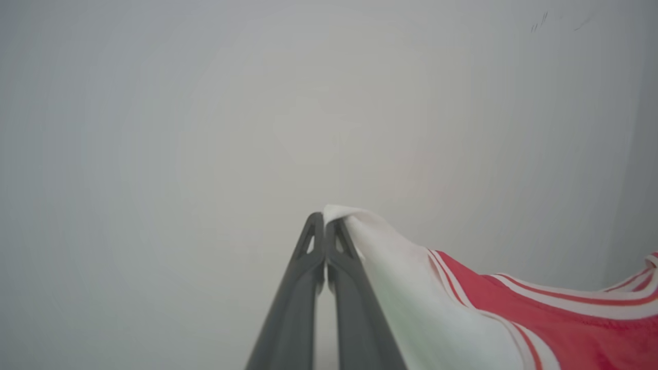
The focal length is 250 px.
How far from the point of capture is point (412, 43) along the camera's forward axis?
1.381 ft

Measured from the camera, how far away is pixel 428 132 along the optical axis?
450 mm

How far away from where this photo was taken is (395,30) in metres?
0.418

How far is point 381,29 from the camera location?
0.417m

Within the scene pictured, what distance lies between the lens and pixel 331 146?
1.416ft

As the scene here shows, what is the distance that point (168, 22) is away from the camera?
0.367m

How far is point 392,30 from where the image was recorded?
41.8cm

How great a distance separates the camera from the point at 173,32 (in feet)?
1.209
